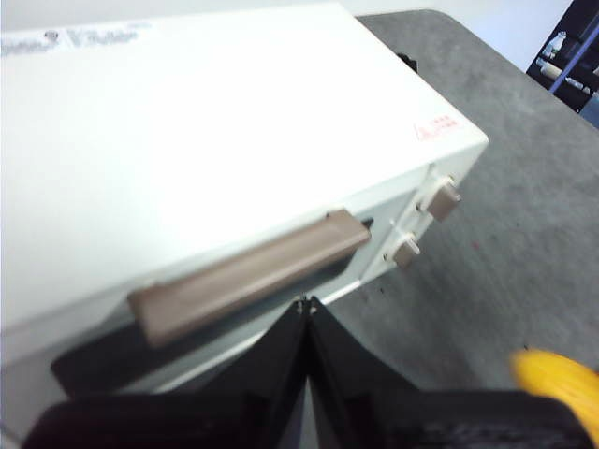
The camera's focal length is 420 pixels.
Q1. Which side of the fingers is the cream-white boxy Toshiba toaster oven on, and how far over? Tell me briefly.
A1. 5.3cm to the left or so.

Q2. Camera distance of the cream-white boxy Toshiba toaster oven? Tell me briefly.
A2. Roughly 24.5cm from the viewpoint.

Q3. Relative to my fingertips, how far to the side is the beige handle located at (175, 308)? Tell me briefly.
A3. Approximately 6.3cm to the left.

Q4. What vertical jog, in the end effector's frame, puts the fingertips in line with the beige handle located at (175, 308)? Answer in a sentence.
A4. You'd move 3.6cm down.

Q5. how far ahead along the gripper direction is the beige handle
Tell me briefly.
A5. About 6.9cm, forward only.

